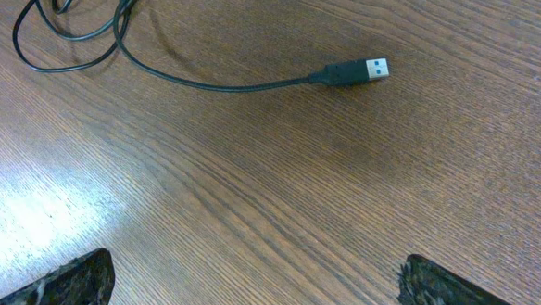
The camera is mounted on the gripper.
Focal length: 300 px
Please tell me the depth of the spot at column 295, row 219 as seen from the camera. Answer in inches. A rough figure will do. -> 7 in.
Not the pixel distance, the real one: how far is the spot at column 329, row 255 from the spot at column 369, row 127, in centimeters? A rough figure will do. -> 8 cm.
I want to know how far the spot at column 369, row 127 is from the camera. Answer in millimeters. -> 188 mm.
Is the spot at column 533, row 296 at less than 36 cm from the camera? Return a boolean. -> True
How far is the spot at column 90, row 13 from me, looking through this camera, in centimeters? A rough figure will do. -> 28 cm.
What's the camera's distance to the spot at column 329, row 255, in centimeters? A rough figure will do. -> 18 cm.
